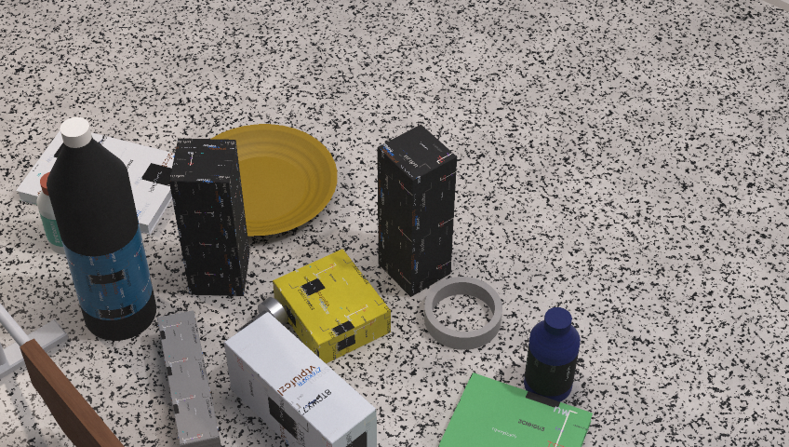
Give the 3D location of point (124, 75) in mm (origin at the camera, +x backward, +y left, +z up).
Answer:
(-1878, 391, 213)

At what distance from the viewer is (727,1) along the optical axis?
6.554ft

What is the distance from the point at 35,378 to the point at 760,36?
118.0 cm

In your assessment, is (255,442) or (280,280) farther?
(280,280)

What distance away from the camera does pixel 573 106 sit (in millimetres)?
1837

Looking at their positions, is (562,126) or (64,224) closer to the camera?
(64,224)

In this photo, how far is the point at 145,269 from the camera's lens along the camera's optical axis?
1519 mm

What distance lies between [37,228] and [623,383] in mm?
768

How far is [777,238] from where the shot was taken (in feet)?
5.481

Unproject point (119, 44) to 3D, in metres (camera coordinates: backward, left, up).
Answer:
(-1.925, 0.408, 0.266)

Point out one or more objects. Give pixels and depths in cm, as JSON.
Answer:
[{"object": "bottle", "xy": [552, 356], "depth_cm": 143.4}]

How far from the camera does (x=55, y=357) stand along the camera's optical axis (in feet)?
5.057

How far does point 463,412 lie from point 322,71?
0.628 meters

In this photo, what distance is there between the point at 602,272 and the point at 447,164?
286mm

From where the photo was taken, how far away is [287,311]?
156.0cm

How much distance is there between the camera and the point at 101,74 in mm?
1880

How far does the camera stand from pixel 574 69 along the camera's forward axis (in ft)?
6.202

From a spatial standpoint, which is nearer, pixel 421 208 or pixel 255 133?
pixel 421 208
